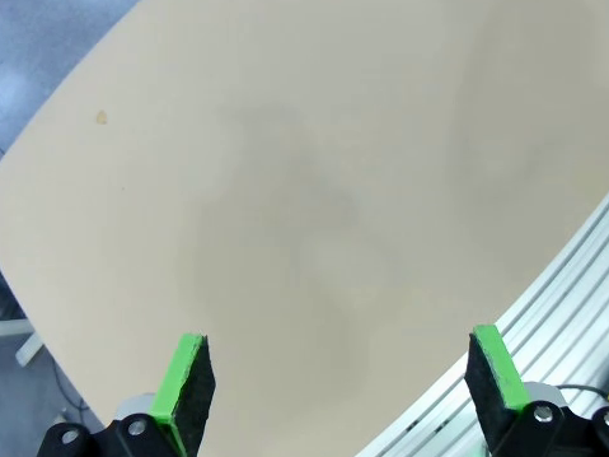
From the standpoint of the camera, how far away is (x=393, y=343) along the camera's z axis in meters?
0.46

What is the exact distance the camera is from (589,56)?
1.471 ft

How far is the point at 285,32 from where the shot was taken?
0.51 m

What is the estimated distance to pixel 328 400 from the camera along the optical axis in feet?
1.52

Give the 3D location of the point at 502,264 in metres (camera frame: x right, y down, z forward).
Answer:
(0.204, 0.038, 0.446)

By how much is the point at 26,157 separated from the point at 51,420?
4.424 feet

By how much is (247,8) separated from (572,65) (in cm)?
40.1

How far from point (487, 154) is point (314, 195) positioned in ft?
0.62

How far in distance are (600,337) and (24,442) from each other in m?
1.94

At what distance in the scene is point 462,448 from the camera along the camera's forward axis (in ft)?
1.83

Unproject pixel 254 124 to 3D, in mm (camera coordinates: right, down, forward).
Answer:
(-57, -116, 507)

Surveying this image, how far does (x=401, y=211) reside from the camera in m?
0.47

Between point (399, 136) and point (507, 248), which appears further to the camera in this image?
point (399, 136)

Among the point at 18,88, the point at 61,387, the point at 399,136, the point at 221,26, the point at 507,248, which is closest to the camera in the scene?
the point at 507,248

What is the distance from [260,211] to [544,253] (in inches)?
12.14

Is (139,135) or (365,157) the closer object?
(365,157)

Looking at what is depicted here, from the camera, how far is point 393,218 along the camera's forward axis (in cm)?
47.0

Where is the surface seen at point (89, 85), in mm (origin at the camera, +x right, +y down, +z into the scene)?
(-291, -187, 554)

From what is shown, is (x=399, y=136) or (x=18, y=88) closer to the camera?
(x=399, y=136)

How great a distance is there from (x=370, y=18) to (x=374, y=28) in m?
0.01

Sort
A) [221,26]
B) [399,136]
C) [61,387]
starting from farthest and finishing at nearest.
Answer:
[61,387] → [221,26] → [399,136]

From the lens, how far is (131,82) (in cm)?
54.2

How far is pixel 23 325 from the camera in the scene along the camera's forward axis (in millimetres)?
1301
